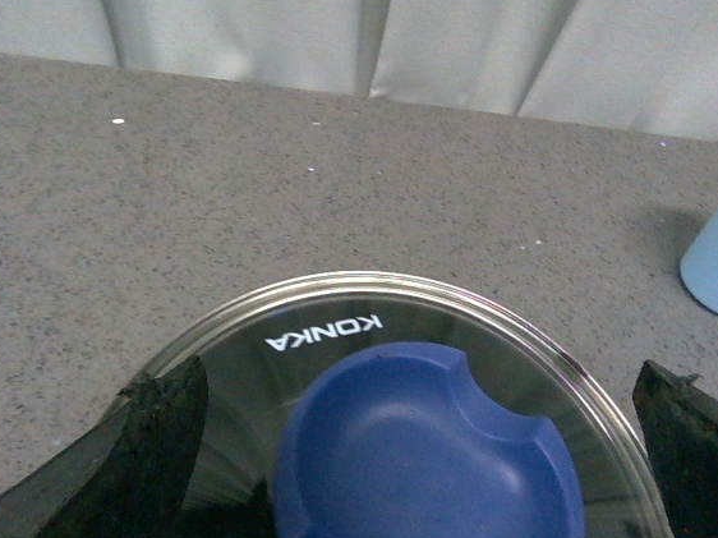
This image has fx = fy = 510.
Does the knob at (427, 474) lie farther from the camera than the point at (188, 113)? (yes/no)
No
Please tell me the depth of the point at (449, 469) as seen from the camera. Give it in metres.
0.099 metres from the camera.
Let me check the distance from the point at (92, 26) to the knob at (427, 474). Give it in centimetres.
I get 40.4 centimetres.
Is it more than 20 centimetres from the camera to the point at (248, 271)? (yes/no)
Yes
